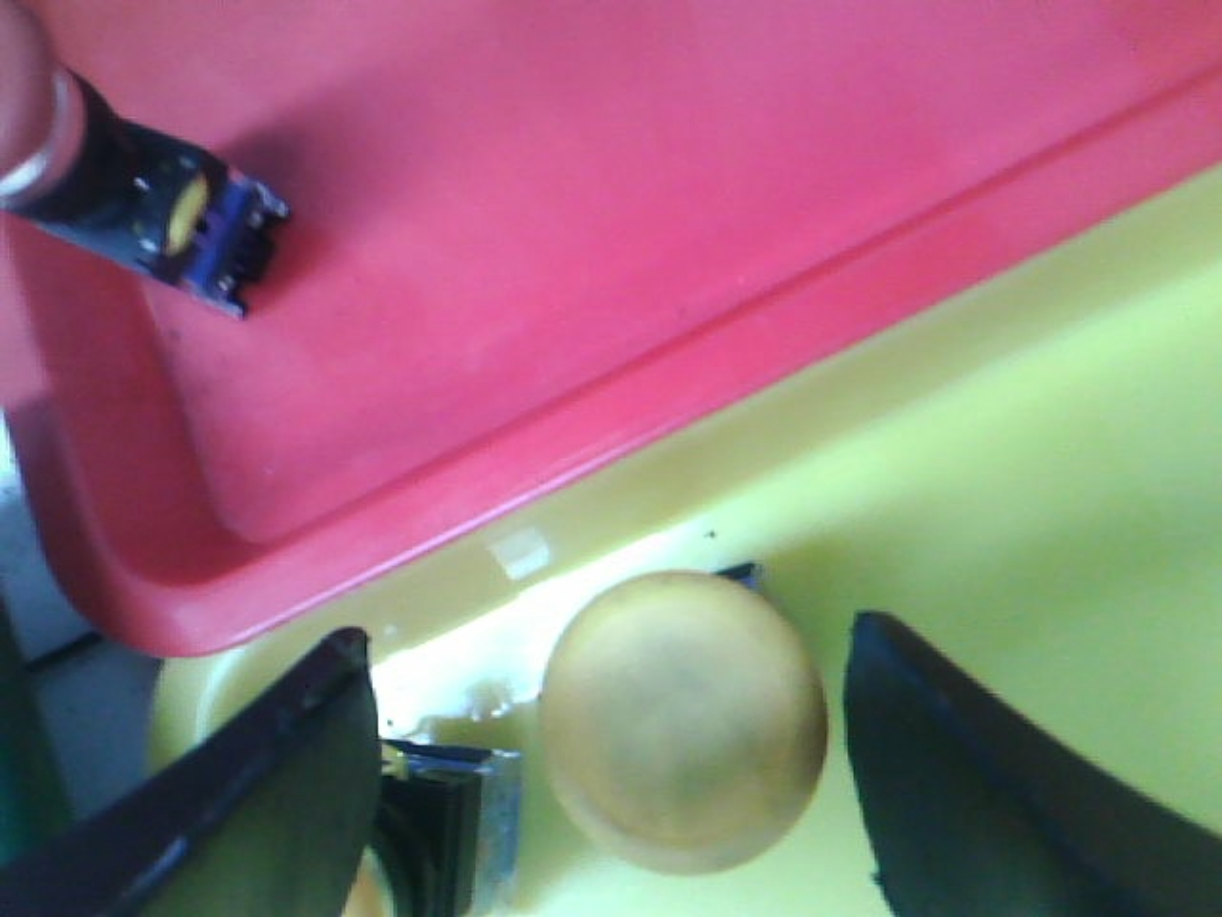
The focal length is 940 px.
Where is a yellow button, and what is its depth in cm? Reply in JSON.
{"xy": [682, 719], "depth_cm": 12.1}
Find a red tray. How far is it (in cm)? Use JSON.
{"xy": [575, 251], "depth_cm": 21.4}
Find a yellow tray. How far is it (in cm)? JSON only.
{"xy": [1032, 480], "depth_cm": 18.8}
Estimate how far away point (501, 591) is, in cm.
20.3
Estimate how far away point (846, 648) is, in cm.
19.1
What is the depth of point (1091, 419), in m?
0.19
